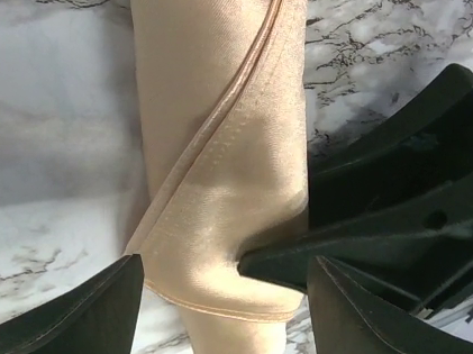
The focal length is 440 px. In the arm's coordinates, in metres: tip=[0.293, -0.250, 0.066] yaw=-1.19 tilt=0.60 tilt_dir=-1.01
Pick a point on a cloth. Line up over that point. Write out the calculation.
Cloth: pixel (218, 0)
Going straight down, the gripper lands at: (184, 218)
Error right in the picture ≈ 0.017 m
Error up in the picture ≈ 0.076 m
Picture right, in the arm's axes = (cos(yaw), sin(yaw)) = (cos(-1.19), sin(-1.19)) = (0.372, -0.928)
Picture up, in the arm's axes = (-sin(yaw), cos(yaw)) = (0.928, 0.372)
Move = error right × picture right + error up × picture up = 0.017 × (0.372, -0.928) + 0.076 × (0.928, 0.372) = (0.077, 0.012) m
Goal = tip + move = (0.293, -0.250) + (0.077, 0.012) = (0.370, -0.238) m
Length of the move = √(0.077² + 0.012²) = 0.078 m
Lined up before the move (within 0.02 m)? 0.078 ≥ 0.02, so no
